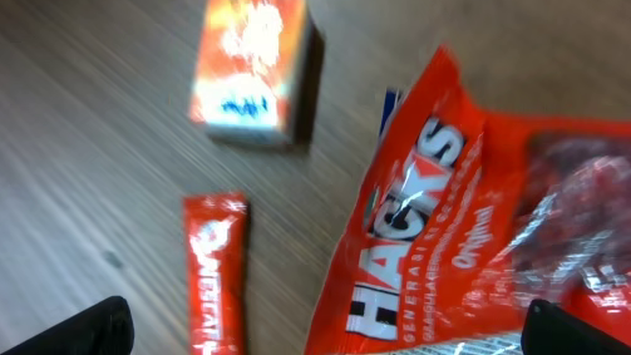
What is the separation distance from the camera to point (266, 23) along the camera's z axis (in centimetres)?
20.2

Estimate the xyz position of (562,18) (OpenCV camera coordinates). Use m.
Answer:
(0.131, -0.084, 0.208)

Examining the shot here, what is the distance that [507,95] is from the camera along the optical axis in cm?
20.8

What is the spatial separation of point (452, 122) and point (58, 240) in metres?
0.224

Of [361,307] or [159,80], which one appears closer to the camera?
[361,307]

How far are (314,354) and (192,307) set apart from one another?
0.322 ft

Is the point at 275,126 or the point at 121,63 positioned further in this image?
the point at 121,63

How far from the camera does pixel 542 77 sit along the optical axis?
0.678ft

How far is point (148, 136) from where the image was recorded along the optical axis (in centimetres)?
23.6

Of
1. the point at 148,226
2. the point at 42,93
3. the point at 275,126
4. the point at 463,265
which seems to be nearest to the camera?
the point at 463,265

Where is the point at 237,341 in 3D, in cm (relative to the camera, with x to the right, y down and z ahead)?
(-3.9, 8.3, 20.7)

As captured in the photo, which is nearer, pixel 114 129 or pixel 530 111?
pixel 530 111

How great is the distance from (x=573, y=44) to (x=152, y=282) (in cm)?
25.9

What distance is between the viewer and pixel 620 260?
129 millimetres

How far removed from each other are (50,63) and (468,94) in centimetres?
24.8

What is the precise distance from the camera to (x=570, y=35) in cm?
20.7

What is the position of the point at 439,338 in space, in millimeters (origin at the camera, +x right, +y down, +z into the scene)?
(42, 54, 137)

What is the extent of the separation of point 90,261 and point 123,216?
0.031 m

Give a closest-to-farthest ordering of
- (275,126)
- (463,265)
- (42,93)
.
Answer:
1. (463,265)
2. (275,126)
3. (42,93)

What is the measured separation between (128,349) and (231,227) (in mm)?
116

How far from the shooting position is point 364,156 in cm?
21.6

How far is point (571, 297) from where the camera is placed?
132 millimetres

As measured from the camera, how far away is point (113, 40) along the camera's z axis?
0.809ft
